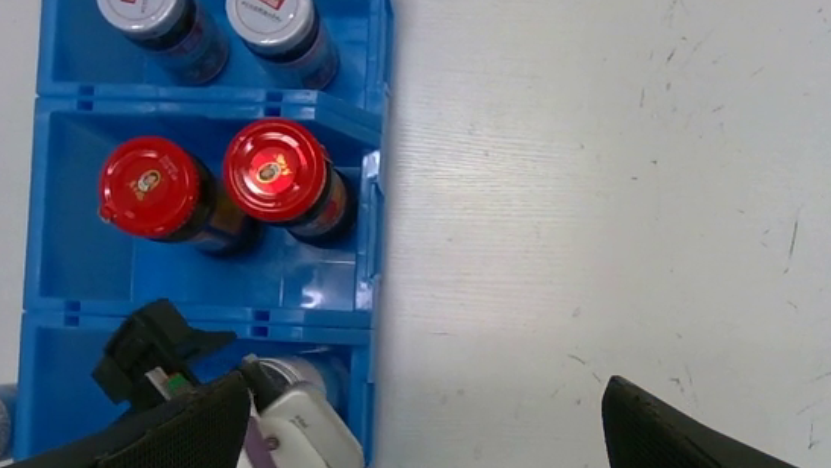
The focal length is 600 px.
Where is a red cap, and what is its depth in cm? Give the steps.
Location: (274, 169)
Edge pixels: (224, 170), (325, 170)
Size in pixels = 325 - 224 = 101 px
True size ≈ 6.6 cm
Distance from the camera = focal length · true size / size in pixels = 600 · 6.6 / 101 = 39.2 cm
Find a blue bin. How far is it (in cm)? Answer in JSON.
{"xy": [88, 63], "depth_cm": 44.9}
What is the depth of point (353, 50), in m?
0.517
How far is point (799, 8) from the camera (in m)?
0.502
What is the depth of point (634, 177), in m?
0.505
